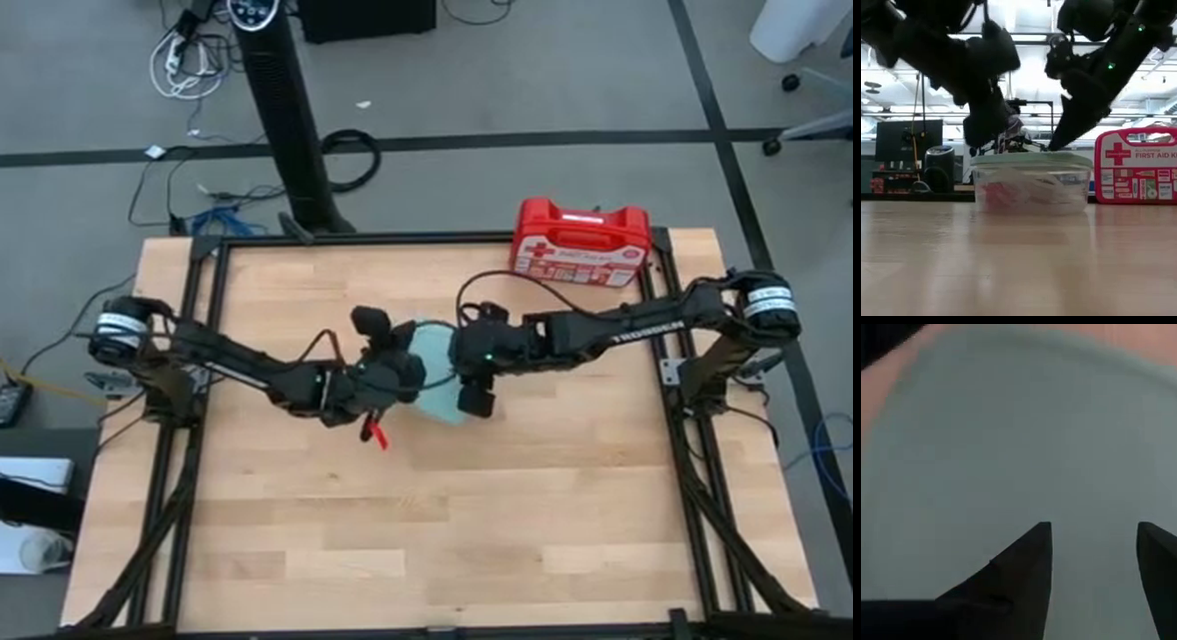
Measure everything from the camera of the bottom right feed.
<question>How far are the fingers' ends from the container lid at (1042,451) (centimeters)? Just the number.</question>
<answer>11.5</answer>
